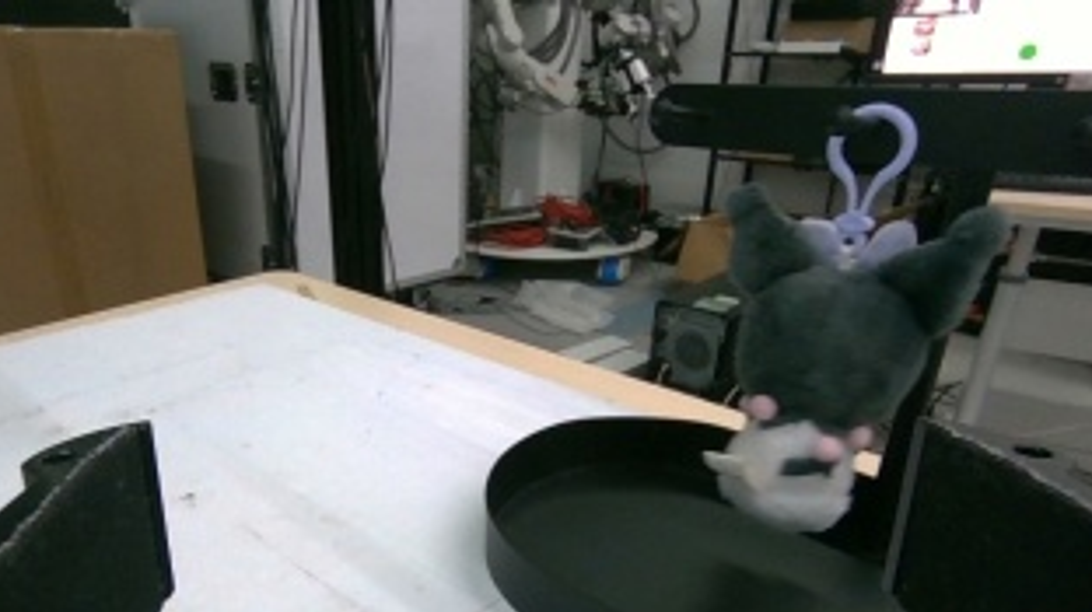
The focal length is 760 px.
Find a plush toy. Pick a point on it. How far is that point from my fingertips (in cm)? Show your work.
Where the fingertips would meet: at (505, 462), depth: about 11.2 cm
Plush toy: at (855, 302), depth: about 27.2 cm
Ahead = object depth - fingertip depth = 27.2 - 11.2 = 16.0 cm
Right of the fingertips: about 13.9 cm
Down from the fingertips: about -4.8 cm
Distance = sqrt(ahead^2 + right^2 + down^2) = sqrt(16.0^2 + 13.9^2 + (-4.8)^2) = 21.7 cm
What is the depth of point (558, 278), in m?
2.972
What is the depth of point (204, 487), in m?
0.395
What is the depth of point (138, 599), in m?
0.085
